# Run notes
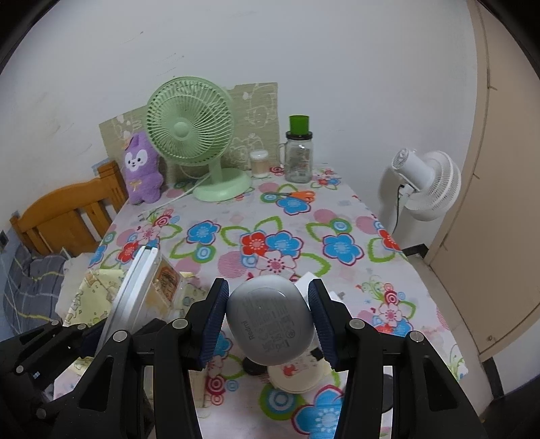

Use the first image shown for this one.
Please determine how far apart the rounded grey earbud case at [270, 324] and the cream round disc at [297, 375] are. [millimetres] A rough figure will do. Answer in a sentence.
The distance separating the rounded grey earbud case at [270, 324] and the cream round disc at [297, 375] is roughly 173 mm.
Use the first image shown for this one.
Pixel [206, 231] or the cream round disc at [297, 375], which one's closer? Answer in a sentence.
Of the cream round disc at [297, 375] and pixel [206, 231], the one in front from the camera's view is the cream round disc at [297, 375].
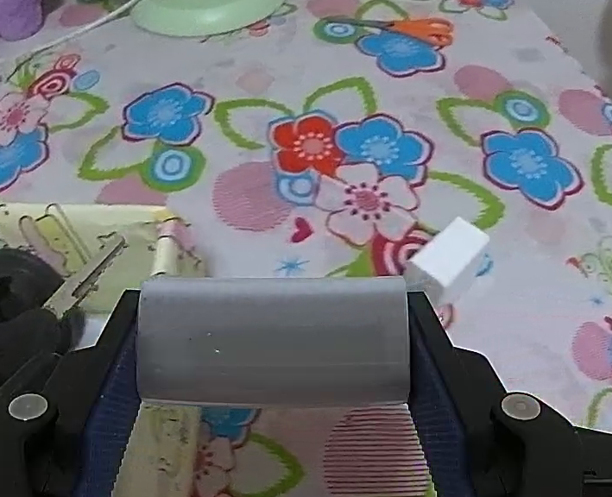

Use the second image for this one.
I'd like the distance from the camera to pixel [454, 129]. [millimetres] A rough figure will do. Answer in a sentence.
The depth at pixel [454, 129] is 395 mm.
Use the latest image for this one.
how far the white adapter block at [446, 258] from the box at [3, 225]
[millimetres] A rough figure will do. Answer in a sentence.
Measured in 3D, the distance from the white adapter block at [446, 258] to the box at [3, 225] is 229 mm.
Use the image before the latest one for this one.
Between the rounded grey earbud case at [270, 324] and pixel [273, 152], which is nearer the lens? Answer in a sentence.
From the camera's viewpoint, the closer of pixel [273, 152] and the rounded grey earbud case at [270, 324] is the rounded grey earbud case at [270, 324].
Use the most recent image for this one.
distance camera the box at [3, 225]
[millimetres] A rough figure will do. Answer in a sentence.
In camera coordinates, the box at [3, 225] has a depth of 230 mm.
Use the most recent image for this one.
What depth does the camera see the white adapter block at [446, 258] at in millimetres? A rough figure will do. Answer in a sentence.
The depth at the white adapter block at [446, 258] is 280 mm.
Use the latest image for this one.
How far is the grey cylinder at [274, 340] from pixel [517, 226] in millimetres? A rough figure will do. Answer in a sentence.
The Euclidean distance from the grey cylinder at [274, 340] to pixel [517, 226] measures 279 mm.
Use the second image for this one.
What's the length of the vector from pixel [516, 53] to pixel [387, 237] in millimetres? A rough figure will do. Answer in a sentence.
As the crow flies, pixel [516, 53] to pixel [387, 237] is 265 mm.
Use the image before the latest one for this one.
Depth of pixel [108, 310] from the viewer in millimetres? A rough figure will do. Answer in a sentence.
Relative to the camera, pixel [108, 310] sits at a depth of 251 mm.
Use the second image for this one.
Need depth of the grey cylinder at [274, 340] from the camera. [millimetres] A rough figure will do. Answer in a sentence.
The camera is separated from the grey cylinder at [274, 340] by 103 mm.
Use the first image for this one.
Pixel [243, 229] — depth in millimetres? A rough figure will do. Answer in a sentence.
Pixel [243, 229] sits 437 mm from the camera.
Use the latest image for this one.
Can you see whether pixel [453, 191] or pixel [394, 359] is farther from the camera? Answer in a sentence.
Given pixel [453, 191] and pixel [394, 359], the farther one from the lens is pixel [453, 191].
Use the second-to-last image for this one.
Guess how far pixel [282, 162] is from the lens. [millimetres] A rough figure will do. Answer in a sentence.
Pixel [282, 162] sits 678 mm from the camera.
